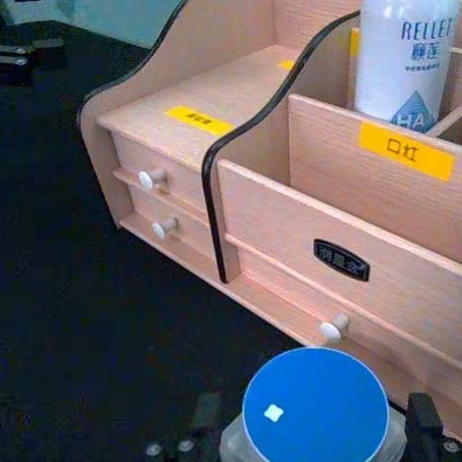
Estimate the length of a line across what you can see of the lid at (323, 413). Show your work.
True size ≈ 5.2 cm
Endpoints: (242, 413), (387, 413)
Size in pixels = 387 − 242 = 145 px
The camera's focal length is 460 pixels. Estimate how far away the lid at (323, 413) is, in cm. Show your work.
Depth = focal length × true size ÷ size in pixels = 460 × 5.2 ÷ 145 = 16.5 cm
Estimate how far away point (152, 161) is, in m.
0.274
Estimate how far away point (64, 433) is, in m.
0.223
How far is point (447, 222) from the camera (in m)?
0.227
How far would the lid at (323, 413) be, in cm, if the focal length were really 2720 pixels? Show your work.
Depth = focal length × true size ÷ size in pixels = 2720 × 5.2 ÷ 145 = 97.5 cm
